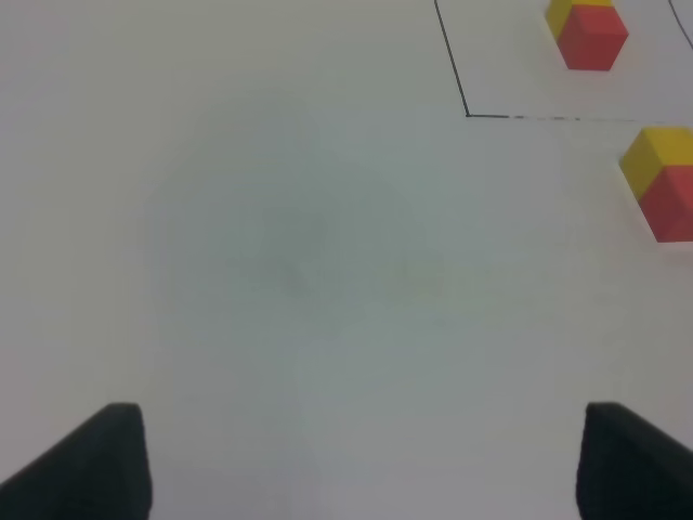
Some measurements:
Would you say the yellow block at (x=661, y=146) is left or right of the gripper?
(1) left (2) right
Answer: 2
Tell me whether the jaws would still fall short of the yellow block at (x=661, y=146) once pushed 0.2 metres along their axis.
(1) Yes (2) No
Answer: 1
